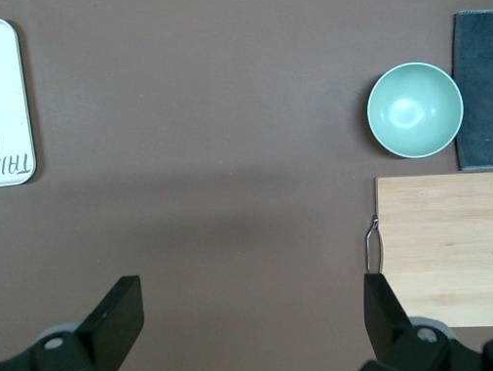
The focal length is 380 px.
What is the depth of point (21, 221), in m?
0.60
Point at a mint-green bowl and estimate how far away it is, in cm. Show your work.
Location: (416, 102)
Edge pixels: (367, 110), (463, 110)
Apparent span = 463 − 367 = 96 px
Real span ≈ 13.1 cm
Distance from the camera = focal length × real span ÷ apparent span = 380 × 13.1 ÷ 96 = 51.9 cm
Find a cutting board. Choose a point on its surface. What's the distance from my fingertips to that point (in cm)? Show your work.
Where the fingertips would meet: pixel (254, 280), depth ≈ 16.4 cm
Cutting board: pixel (462, 264), depth ≈ 56.8 cm
Forward = object depth − fingertip depth = 56.8 − 16.4 = 40.4 cm
Right of the fingertips ≈ 28.9 cm
Down from the fingertips ≈ 12.4 cm
Total distance = √(forward² + right² + down²) = √(40.4² + 28.9² + 12.4²) = 51.2 cm
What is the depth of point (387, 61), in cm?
57.4
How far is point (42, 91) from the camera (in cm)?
59.6
